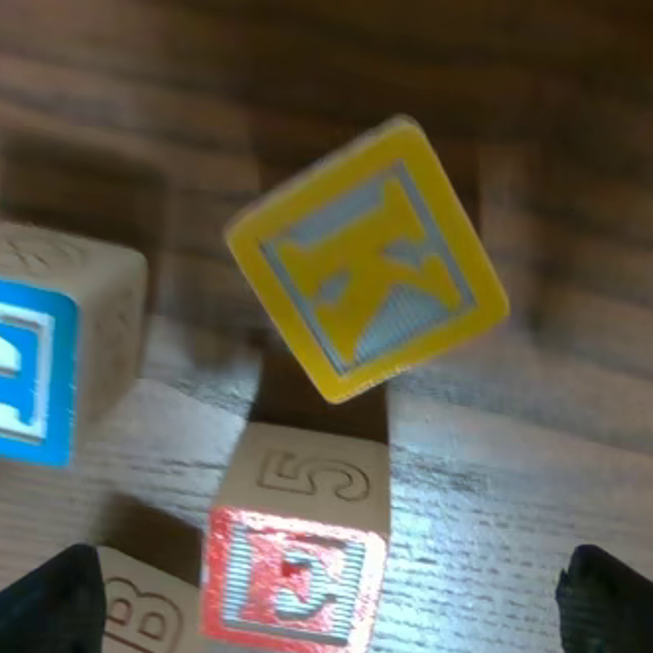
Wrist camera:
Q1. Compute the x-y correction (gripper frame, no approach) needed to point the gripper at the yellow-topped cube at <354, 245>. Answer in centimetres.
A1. Go 0.5 centimetres to the right and 4.7 centimetres up.

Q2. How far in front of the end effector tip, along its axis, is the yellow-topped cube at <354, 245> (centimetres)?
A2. 1.3 centimetres more.

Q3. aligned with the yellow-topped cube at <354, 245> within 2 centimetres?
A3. no

